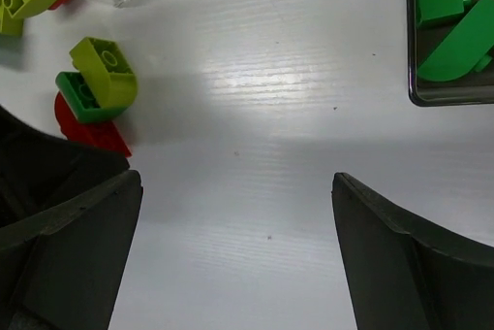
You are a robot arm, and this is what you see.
- What's the overall length of the yellow-green lego near [100, 61]?
- about 0.055 meters
- Distance from the green brick near [485, 27] to the yellow-green lego near [100, 61]?
- about 0.229 meters
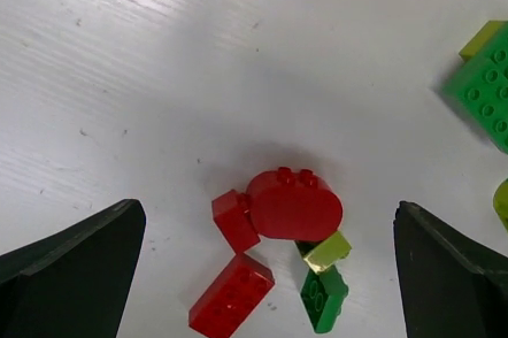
- What's the overall length of the red lego near [243, 284]?
- about 0.066 meters
- Distance from the small green curved brick near [324, 292] to the red lego near [243, 284]?
- about 0.058 meters
